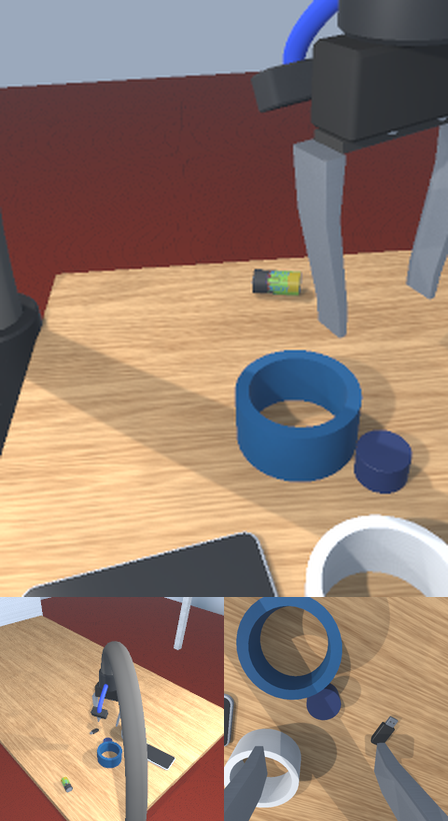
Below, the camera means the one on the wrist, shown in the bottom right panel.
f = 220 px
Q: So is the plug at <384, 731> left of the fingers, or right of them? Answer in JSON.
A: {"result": "right"}
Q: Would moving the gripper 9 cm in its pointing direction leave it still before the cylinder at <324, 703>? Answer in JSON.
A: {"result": true}
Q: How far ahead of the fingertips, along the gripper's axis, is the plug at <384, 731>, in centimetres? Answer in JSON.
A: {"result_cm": 13.8}
